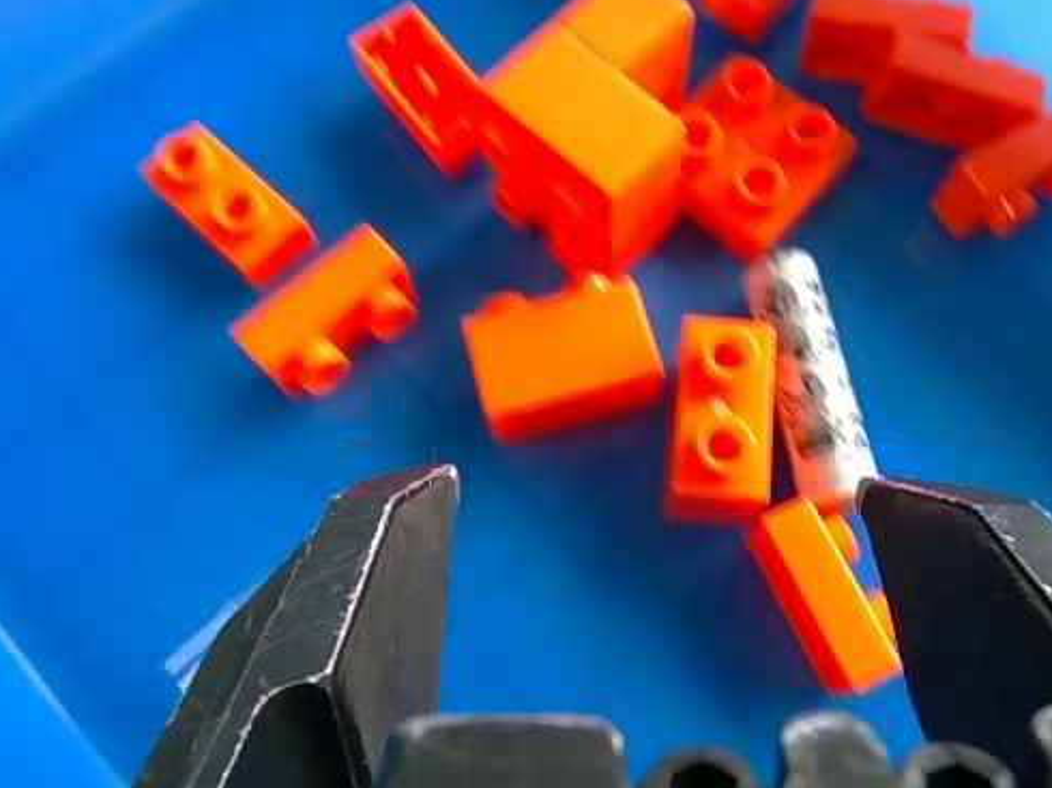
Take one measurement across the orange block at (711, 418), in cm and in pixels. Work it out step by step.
Actual size ≈ 1.6 cm
Edge pixels: (672, 417), (771, 420)
Size in the image = √((771 - 672)² + (420 - 417)²) = 99 px
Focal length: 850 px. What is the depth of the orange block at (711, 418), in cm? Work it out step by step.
Depth = focal length × actual size / size in the image = 850 × 1.6 / 99 = 13.7 cm
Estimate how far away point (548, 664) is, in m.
0.144
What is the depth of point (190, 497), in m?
0.151
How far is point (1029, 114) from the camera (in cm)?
16.0
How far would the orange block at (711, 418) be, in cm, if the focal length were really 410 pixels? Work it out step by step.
Depth = focal length × actual size / size in the image = 410 × 1.6 / 99 = 6.6 cm
